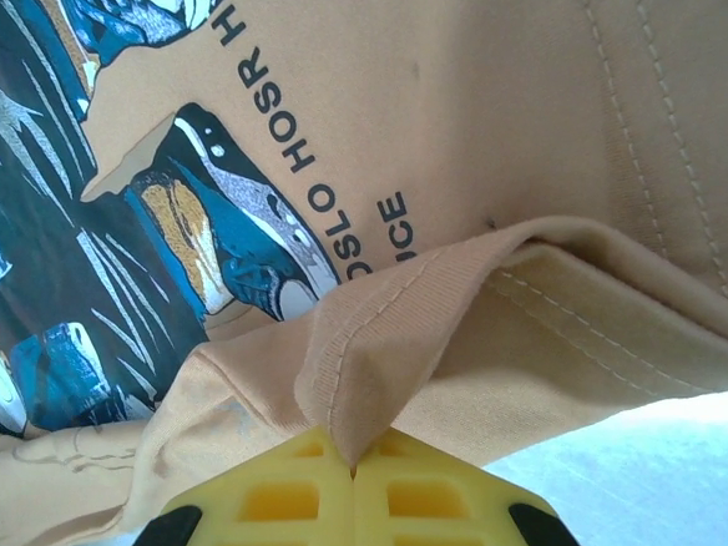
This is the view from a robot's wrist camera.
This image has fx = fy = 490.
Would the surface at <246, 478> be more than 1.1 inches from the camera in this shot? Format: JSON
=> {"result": true}
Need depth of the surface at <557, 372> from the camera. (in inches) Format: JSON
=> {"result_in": 3.8}
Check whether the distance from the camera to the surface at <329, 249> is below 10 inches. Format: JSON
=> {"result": true}
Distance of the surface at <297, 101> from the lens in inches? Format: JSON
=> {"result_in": 4.2}
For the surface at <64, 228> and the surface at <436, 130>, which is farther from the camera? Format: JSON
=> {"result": "surface at <64, 228>"}
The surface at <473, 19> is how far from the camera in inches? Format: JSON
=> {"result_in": 3.3}
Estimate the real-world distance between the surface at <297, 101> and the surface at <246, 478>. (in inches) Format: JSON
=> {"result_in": 3.1}
